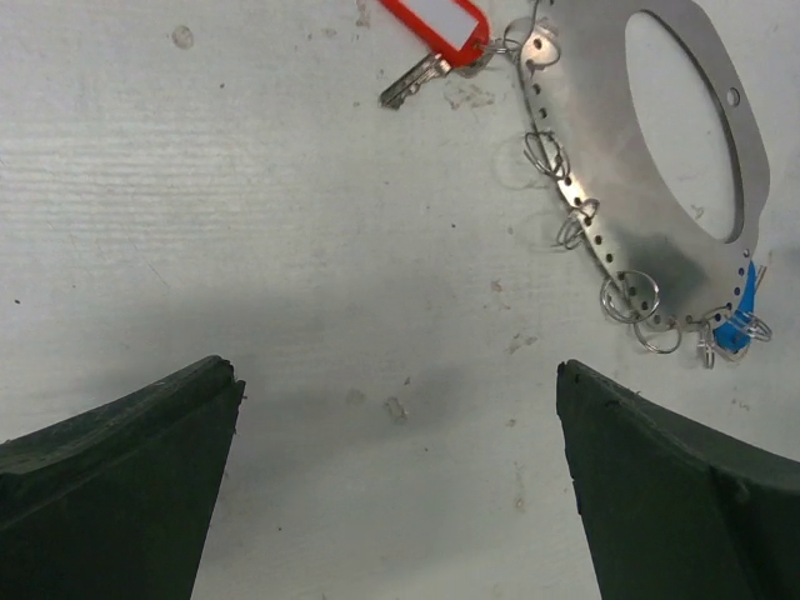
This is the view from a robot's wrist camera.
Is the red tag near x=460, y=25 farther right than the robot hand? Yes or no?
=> yes
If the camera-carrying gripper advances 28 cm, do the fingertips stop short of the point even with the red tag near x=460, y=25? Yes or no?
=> no
